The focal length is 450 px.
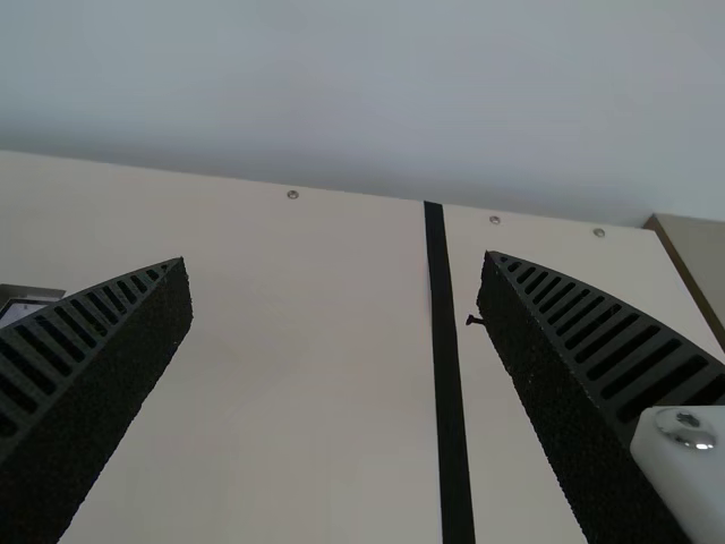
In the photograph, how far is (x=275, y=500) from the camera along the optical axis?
1.062 feet

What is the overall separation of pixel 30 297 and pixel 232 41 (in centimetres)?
33.0

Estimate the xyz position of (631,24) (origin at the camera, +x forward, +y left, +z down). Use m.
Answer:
(0.459, -0.280, -0.258)

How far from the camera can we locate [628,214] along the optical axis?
0.631 m

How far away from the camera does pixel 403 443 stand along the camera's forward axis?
36.3 centimetres

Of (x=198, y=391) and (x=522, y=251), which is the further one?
(x=522, y=251)

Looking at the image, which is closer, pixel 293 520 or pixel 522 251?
pixel 293 520

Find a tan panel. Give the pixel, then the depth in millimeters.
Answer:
(694,268), 557 millimeters

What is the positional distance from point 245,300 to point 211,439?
135mm

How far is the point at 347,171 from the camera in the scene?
59.6 centimetres

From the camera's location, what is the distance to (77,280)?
0.426 m

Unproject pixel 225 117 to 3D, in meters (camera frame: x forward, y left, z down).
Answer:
(0.547, 0.170, -0.190)

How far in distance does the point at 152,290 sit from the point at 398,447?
30.3 centimetres

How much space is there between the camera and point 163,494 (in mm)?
317

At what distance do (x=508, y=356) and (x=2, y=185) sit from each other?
59.9 centimetres

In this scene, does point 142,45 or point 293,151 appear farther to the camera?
point 293,151

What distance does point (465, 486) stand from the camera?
0.346 metres

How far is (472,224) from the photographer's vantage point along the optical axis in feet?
1.801
